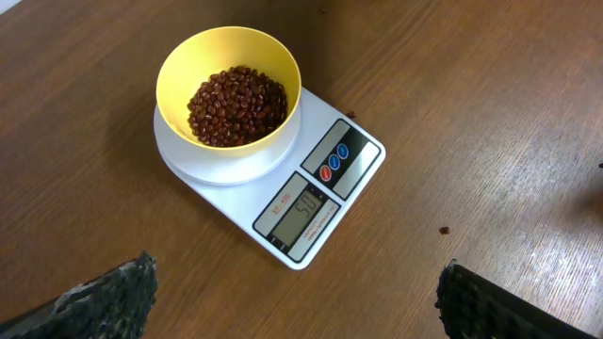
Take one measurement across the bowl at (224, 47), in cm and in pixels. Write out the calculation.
True size: about 11.8 cm
Edge pixels: (156, 91), (300, 91)
Apparent size = 300 - 156 = 144 px
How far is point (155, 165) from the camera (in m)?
0.319
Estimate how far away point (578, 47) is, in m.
0.381
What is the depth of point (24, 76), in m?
0.351
